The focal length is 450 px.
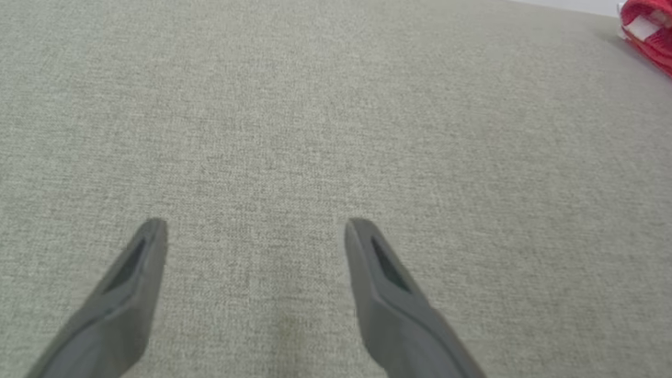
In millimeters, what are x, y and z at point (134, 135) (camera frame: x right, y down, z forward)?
(-82, -22, 174)

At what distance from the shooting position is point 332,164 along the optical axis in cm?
18.7

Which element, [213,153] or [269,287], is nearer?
[269,287]

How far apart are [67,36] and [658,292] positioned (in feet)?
0.933

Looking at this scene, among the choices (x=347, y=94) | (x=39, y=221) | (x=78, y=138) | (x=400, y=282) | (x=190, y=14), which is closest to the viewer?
(x=400, y=282)

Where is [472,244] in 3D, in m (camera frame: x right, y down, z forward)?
(0.049, 0.020, 0.178)

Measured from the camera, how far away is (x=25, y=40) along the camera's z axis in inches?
8.07

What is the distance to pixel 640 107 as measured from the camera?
0.281 m

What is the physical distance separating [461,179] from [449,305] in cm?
5.9

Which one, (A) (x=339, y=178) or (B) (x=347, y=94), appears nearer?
(A) (x=339, y=178)

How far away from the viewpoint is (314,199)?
6.83 inches

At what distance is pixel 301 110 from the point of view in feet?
0.675

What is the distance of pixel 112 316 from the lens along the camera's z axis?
2.79 inches

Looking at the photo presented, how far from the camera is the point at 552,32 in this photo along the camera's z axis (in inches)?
13.58

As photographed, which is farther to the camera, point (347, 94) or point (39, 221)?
point (347, 94)

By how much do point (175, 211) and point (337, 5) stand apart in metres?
0.203

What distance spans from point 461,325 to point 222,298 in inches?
3.09

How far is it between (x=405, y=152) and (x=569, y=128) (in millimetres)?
95

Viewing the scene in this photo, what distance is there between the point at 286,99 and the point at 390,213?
0.074 meters

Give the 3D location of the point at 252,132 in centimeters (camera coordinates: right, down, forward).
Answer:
(-3.6, -2.4, 19.0)

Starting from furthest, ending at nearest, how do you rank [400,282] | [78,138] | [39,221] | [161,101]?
[161,101]
[78,138]
[39,221]
[400,282]

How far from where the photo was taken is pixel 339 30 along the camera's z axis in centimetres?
27.0

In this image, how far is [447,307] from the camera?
0.521 feet
